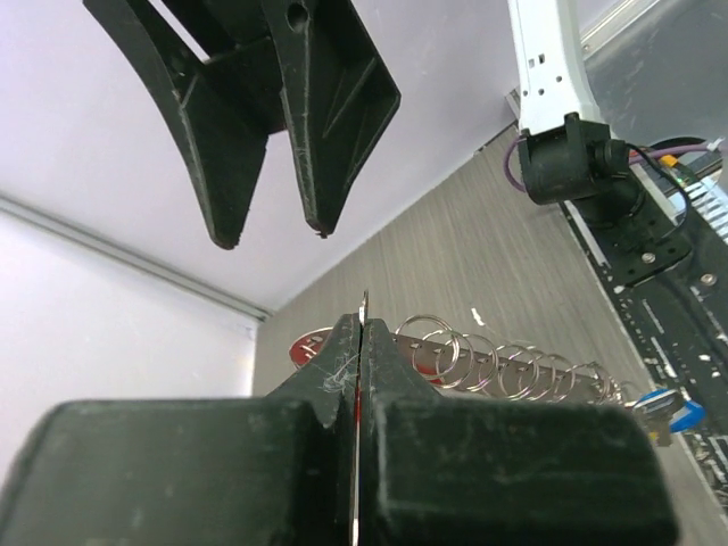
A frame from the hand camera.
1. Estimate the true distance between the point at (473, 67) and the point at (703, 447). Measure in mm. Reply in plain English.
The distance separating the point at (473, 67) and the point at (703, 447) is roughly 562 mm.
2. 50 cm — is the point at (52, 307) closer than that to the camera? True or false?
False
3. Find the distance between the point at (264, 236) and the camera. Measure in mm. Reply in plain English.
The depth of the point at (264, 236) is 896 mm.
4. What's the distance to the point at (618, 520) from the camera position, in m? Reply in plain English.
The estimated depth of the point at (618, 520) from the camera is 0.030 m.
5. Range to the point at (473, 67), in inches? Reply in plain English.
The point at (473, 67) is at a depth of 26.4 in.
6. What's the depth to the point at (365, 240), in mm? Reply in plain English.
The point at (365, 240) sits 861 mm from the camera.
